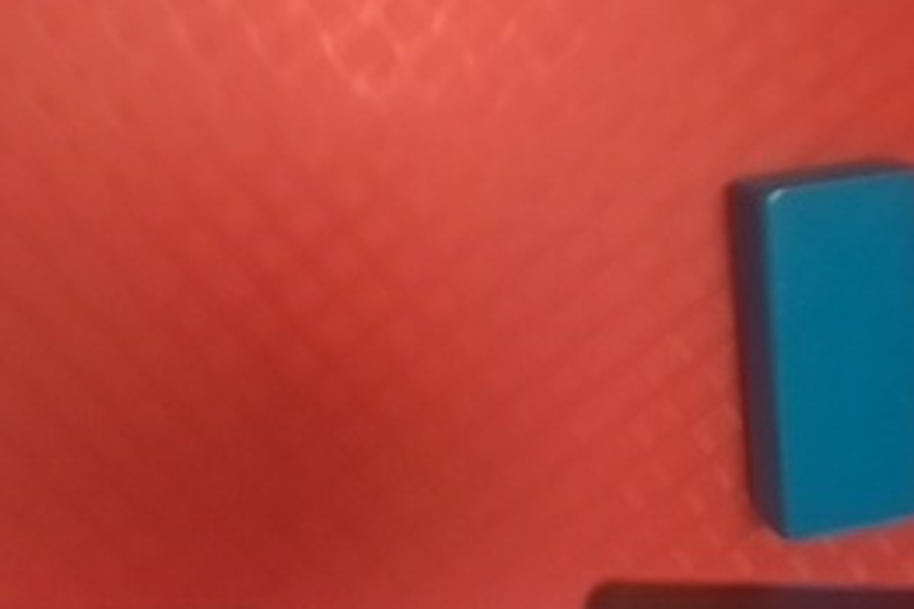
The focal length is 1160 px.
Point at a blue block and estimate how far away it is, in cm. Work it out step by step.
Position in the image: (835, 243)
Edge pixels: (826, 172), (854, 528)
Apparent size = √((854 − 826)² + (528 − 172)²) = 357 px
Actual size ≈ 6.2 cm
Distance from the camera = focal length × actual size / apparent size = 1160 × 6.2 / 357 = 20.1 cm
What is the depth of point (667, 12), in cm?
19.4
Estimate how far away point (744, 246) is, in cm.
19.6
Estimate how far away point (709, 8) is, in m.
0.195
